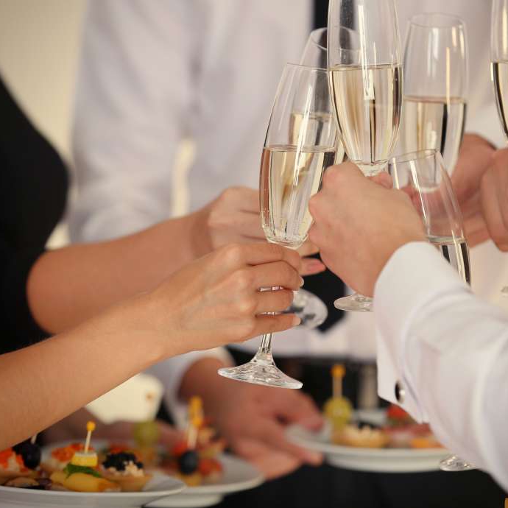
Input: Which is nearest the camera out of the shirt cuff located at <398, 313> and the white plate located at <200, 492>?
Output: The shirt cuff.
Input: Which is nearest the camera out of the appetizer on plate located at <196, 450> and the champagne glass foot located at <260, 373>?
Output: The champagne glass foot.
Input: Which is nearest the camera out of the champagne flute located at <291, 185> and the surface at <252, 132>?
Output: The champagne flute located at <291, 185>.
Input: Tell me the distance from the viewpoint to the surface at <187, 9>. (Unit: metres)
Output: 1.652 metres.
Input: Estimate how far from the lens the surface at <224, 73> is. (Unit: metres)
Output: 1.662 metres.
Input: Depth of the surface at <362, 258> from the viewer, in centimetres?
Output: 83.3 centimetres.
